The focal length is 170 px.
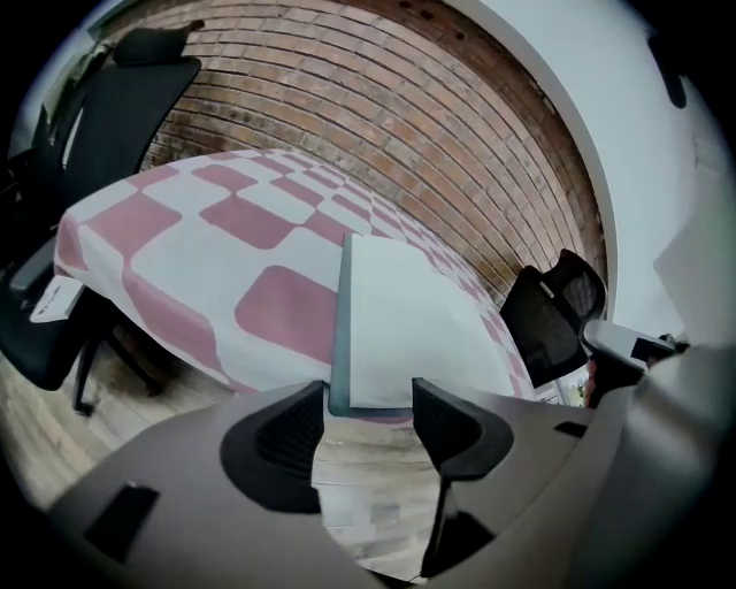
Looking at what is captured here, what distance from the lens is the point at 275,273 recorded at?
0.406 ft

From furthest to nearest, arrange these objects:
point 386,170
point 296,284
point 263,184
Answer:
point 386,170 > point 263,184 > point 296,284

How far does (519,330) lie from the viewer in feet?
1.879

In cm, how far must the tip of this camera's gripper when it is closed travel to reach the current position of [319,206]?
24.0

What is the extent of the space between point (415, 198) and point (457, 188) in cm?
15.0

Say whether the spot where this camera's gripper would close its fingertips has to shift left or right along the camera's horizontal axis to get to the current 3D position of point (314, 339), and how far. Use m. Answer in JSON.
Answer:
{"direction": "left", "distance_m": 0.042}

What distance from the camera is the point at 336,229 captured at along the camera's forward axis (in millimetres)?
220

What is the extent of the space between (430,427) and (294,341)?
9.0 cm

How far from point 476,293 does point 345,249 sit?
1.369ft

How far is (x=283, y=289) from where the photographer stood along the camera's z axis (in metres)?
0.119

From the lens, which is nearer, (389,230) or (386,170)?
(389,230)

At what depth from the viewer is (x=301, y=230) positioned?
0.177m

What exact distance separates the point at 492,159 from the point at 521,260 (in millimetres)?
477

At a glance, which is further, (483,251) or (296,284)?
(483,251)

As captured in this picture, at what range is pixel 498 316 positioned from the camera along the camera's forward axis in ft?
1.446

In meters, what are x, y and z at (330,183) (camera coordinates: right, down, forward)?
(-0.081, -0.255, 0.351)

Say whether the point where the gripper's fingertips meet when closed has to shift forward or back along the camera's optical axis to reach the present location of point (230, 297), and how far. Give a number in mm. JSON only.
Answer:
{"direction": "back", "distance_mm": 18}

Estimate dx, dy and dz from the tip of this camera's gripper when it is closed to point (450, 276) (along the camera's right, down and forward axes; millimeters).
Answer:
(187, -97, 270)

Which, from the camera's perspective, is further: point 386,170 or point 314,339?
point 386,170

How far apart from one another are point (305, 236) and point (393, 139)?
0.505 meters

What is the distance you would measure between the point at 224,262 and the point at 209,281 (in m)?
0.020

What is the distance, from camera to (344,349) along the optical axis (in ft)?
0.389

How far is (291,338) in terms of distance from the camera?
3.95 inches

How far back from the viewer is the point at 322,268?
0.514 ft

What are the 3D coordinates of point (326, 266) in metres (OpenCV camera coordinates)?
(-0.038, -0.028, 0.161)

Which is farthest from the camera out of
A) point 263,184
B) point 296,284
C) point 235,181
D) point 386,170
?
point 386,170

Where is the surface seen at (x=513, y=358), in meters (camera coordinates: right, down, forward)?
(0.337, 0.144, 0.315)
